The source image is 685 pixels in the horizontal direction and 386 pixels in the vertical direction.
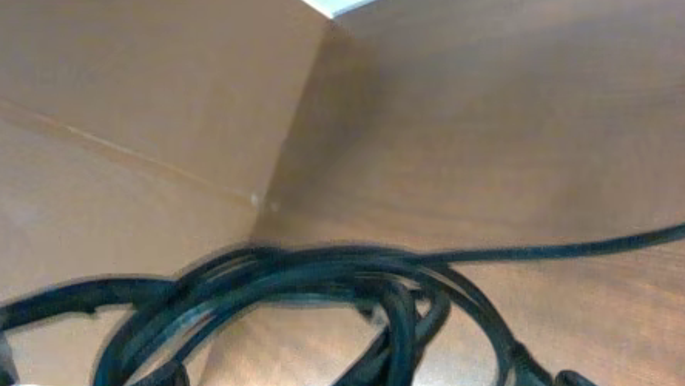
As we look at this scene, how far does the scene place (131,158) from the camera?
89.8 centimetres

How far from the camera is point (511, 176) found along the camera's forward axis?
53.5 centimetres

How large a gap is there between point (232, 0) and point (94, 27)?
0.24 metres

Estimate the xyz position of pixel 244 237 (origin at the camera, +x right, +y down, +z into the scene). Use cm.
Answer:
(-19.3, 8.8, 100.9)

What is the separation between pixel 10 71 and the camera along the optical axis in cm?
80.2

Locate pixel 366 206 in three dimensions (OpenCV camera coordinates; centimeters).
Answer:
(3.6, 2.0, 73.6)

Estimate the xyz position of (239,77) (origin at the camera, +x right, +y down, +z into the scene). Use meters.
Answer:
(-0.194, -0.219, 0.986)

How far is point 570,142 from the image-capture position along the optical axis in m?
0.49

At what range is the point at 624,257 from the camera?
403 millimetres

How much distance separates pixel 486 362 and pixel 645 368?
149 millimetres

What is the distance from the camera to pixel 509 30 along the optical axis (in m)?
0.62

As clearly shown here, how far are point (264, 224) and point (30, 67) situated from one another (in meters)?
0.45

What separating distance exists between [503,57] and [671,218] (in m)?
0.30

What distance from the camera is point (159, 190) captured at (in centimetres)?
92.5

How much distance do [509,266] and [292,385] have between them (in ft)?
1.29

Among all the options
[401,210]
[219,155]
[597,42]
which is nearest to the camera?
[597,42]

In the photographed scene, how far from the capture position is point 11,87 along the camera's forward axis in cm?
80.4

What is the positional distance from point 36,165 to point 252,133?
0.36 m

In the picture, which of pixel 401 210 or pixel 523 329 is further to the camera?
pixel 401 210

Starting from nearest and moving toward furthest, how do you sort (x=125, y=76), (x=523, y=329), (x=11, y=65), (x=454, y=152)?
(x=523, y=329)
(x=454, y=152)
(x=11, y=65)
(x=125, y=76)

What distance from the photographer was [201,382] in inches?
38.18

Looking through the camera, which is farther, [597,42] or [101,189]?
[101,189]

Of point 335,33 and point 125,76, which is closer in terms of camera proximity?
point 125,76
